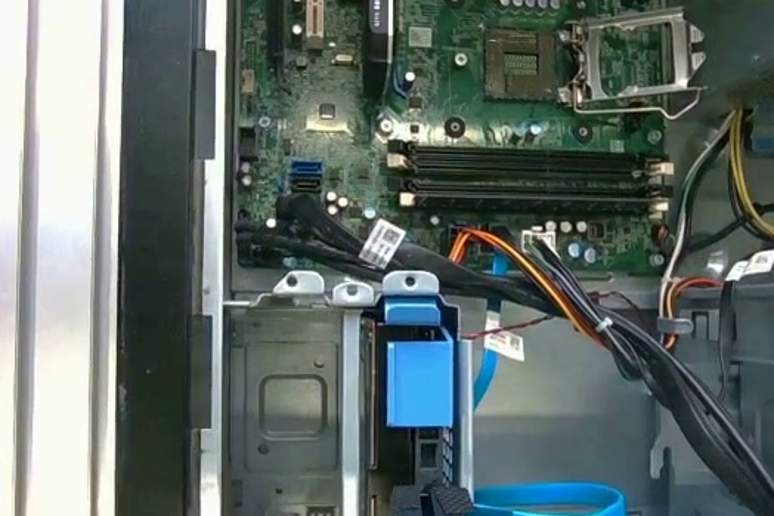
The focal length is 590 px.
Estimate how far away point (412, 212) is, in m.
0.32
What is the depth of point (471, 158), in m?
0.32
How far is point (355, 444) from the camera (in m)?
0.18
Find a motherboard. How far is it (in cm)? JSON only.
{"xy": [418, 87], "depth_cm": 32.8}
